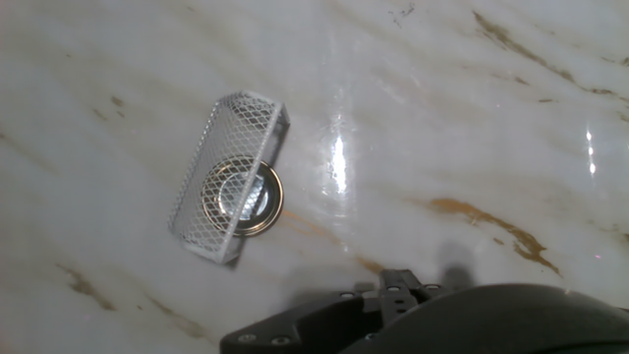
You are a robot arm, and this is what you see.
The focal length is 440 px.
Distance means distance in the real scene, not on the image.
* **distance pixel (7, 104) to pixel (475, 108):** 37 cm
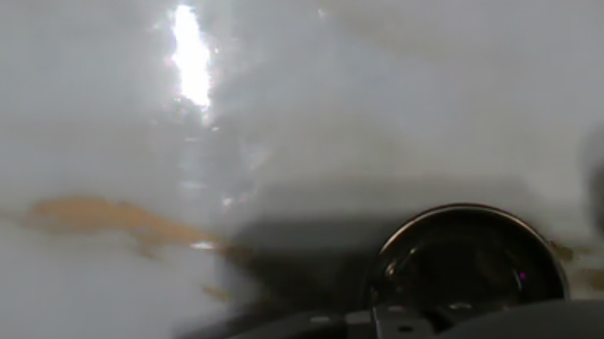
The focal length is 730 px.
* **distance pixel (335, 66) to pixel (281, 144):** 3 cm
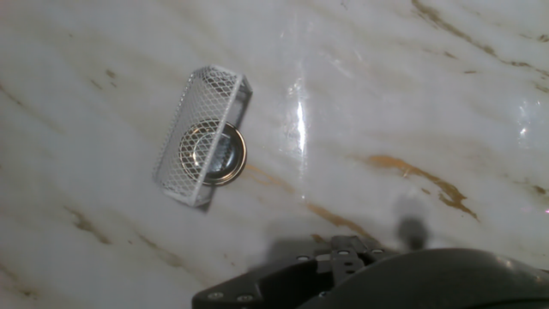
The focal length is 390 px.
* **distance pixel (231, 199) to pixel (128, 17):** 20 cm
